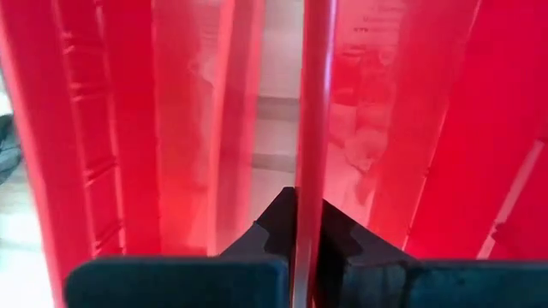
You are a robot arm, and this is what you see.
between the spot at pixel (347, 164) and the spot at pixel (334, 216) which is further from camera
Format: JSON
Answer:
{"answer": "spot at pixel (347, 164)"}
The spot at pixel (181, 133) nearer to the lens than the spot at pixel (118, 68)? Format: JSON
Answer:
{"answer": false}
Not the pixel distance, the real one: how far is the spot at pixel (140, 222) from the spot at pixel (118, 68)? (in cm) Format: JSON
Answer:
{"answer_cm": 11.3}
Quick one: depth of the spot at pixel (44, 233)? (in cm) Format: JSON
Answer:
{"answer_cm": 13.5}
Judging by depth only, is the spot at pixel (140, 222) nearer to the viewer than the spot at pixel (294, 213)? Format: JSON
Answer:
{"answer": false}
